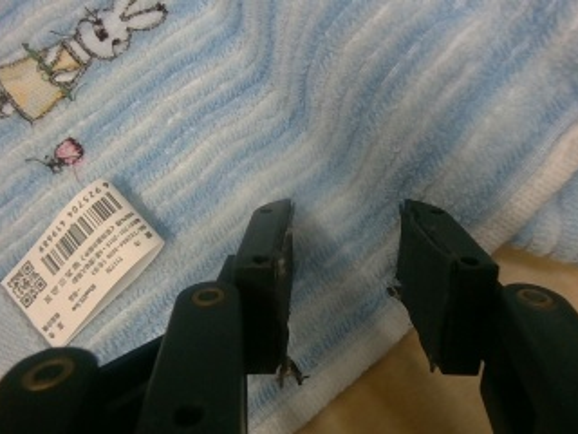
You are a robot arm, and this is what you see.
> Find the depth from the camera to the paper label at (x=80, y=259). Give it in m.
0.116 m
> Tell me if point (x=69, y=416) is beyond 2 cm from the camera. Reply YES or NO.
YES
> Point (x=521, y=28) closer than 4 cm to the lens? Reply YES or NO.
NO
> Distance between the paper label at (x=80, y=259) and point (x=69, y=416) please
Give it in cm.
7.5 cm
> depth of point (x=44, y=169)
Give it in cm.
12.3 cm
